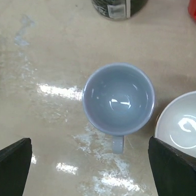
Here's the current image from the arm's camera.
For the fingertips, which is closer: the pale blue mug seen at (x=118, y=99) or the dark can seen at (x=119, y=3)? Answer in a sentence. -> The pale blue mug is the nearer one.
